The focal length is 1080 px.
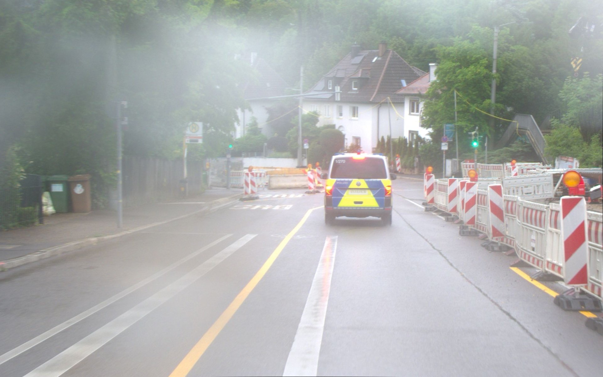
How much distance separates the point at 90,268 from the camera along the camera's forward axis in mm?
16481

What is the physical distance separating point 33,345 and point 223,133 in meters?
43.6

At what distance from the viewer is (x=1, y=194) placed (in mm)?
23014

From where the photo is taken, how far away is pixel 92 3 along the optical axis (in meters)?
28.2

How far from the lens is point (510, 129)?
7921cm

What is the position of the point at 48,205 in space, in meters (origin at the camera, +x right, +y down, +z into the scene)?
(-6.10, 0.51, 26.15)

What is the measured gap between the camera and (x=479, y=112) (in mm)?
72435

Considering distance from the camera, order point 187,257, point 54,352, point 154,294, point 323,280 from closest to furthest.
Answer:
point 54,352
point 154,294
point 323,280
point 187,257

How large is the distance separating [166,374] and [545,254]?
9612mm

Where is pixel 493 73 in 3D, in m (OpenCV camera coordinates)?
(12.87, -7.27, 71.29)

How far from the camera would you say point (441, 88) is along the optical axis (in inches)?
2889

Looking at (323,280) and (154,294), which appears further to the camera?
(323,280)

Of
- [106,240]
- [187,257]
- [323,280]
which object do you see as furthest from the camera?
[106,240]

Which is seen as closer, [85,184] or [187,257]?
[187,257]

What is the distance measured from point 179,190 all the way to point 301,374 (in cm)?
3755

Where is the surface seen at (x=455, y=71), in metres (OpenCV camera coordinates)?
(10.70, -7.68, 73.58)

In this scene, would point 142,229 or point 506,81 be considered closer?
point 142,229

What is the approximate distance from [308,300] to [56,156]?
70.3ft

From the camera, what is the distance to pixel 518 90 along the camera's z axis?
72480mm

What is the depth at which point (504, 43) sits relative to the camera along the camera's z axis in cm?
7245

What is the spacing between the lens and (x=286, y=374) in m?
8.23

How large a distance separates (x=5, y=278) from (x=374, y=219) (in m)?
14.9

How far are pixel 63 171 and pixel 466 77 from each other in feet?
147
